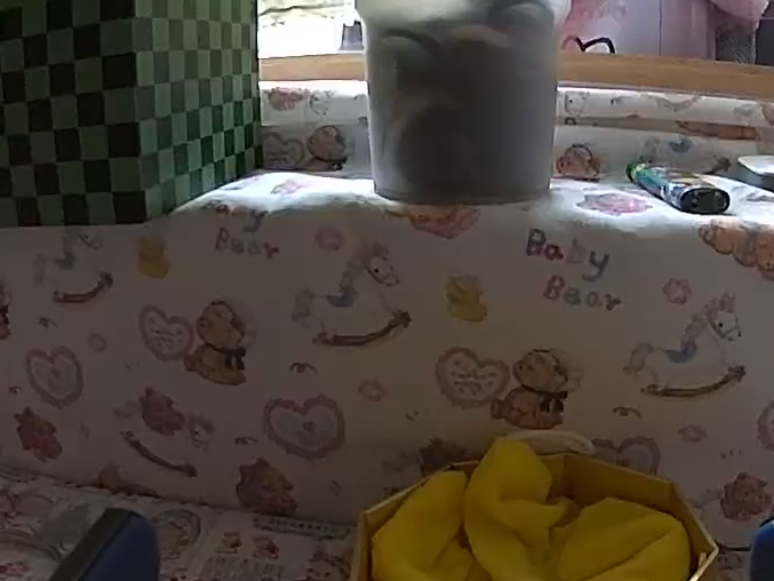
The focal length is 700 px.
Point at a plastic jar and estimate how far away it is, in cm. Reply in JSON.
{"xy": [459, 17], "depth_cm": 24.6}
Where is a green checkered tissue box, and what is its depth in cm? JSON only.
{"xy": [58, 64], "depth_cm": 22.5}
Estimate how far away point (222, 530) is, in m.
0.29
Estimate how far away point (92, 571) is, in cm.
8.3
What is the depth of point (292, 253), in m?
0.26
